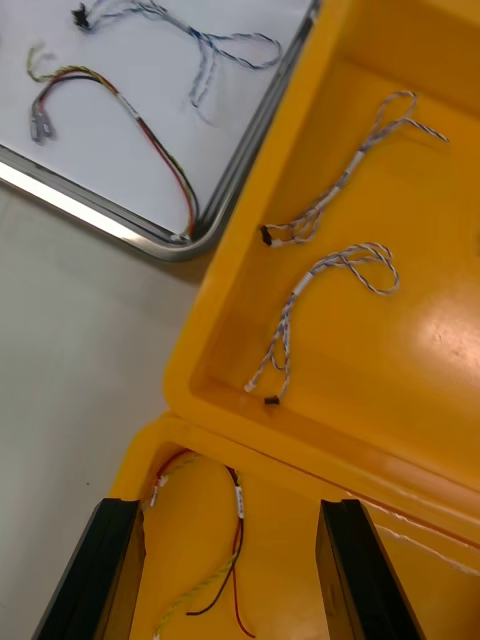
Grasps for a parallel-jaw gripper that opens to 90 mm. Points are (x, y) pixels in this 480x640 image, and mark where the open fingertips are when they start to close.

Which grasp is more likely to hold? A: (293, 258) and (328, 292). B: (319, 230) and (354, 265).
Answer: A

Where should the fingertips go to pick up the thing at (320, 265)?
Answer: [[289, 270], [316, 295]]

